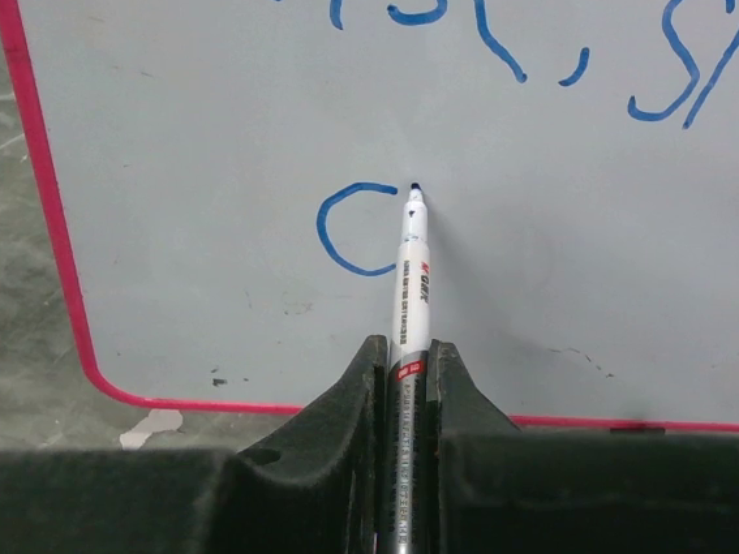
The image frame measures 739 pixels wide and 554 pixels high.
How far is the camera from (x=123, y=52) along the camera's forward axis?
16.7 centimetres

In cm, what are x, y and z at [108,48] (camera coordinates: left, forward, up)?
(7.1, 16.6, 6.3)

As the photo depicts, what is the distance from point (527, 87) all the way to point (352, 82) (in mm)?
54

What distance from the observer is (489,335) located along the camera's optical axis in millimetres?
241

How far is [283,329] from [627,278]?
14.2cm

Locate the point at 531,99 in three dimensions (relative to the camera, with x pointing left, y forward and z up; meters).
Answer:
(-0.051, 0.174, 0.056)

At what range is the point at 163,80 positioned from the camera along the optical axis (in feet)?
0.563

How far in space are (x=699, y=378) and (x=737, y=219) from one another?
9.9 centimetres

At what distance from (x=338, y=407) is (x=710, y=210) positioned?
17.5 cm

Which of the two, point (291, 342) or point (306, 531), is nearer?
point (306, 531)

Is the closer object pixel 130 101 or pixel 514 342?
pixel 130 101

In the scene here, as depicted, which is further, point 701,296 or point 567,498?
point 701,296

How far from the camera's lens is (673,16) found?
157 mm

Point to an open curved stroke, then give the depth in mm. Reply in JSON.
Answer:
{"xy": [322, 224], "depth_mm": 203}

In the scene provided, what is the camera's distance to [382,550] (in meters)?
0.097

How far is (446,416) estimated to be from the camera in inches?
3.68

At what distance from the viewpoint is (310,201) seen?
0.645 feet

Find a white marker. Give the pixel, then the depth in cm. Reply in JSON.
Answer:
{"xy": [412, 288], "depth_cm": 15.3}

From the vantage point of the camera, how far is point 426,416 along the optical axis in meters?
0.121
